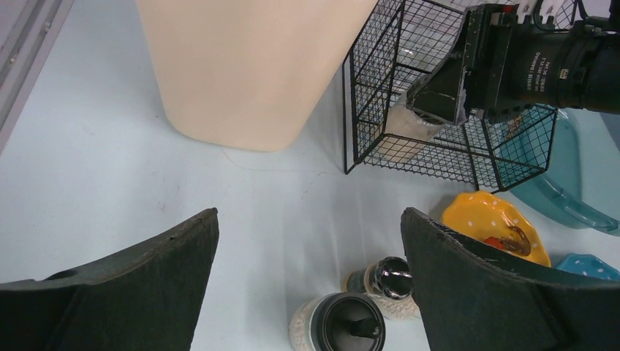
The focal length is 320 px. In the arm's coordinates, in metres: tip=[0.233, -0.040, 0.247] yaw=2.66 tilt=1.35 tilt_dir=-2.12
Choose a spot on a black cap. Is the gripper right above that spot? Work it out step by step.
Black cap: pixel (347, 329)
Spot straight below the gripper: (250, 285)
Error right in the image ~ 0.071 m
Error up in the image ~ -0.047 m
Image right, in the arm's axes = (cos(yaw), sin(yaw)) = (cos(2.66), sin(2.66)) = (-0.886, 0.463)
Image up, in the arm's axes = (-sin(yaw), cos(yaw)) = (-0.463, -0.886)
Move = error right * image right + error up * image up = 0.071 * (-0.886, 0.463) + (-0.047) * (-0.463, -0.886) = (-0.041, 0.075) m
Target = tip + move = (0.233, -0.040) + (-0.041, 0.075) = (0.192, 0.035) m
Distance to move = sqrt((-0.041)**2 + 0.075**2) = 0.085 m
Lined up (within 0.02 m)? 0.085 >= 0.02, so no
